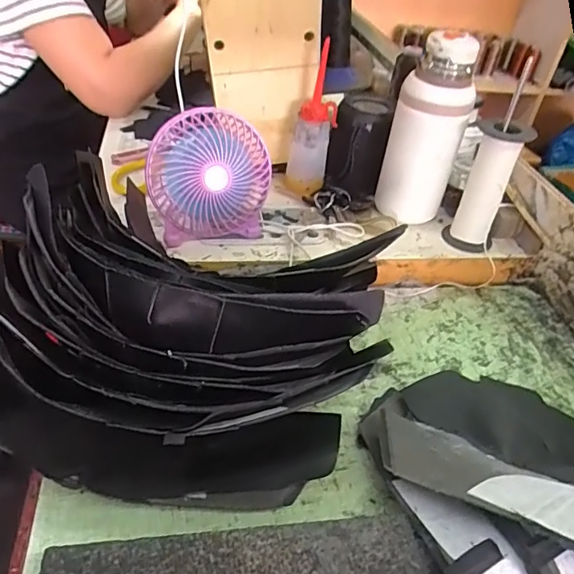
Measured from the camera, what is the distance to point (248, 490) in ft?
1.149

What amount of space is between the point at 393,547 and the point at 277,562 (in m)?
0.075

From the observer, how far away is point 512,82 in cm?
188.4

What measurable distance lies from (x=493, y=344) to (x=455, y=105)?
0.259m

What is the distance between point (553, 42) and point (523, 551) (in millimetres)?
1957

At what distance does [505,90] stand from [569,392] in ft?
5.740

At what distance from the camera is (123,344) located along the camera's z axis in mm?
372

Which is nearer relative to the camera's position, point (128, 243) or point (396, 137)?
point (128, 243)

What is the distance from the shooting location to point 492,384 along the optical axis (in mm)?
476

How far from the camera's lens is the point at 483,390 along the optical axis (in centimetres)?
45.7

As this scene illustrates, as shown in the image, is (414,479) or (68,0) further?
(68,0)

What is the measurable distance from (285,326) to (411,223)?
0.332 metres

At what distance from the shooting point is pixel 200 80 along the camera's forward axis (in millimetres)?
1009

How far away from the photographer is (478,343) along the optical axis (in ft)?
1.721

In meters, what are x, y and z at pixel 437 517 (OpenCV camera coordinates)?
(0.099, 0.152, 0.332)

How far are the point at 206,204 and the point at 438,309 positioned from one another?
280mm

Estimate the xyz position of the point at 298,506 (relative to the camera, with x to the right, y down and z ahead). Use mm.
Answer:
(8, 161, 369)

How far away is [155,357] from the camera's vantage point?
367 mm

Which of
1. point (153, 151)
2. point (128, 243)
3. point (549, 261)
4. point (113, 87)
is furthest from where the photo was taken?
point (113, 87)

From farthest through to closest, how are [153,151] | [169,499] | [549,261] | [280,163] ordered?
[280,163], [549,261], [153,151], [169,499]

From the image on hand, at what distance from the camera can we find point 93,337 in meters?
0.378

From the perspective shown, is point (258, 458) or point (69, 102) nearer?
point (258, 458)

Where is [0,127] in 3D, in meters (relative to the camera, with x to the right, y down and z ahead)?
(-0.500, -0.278, 0.874)
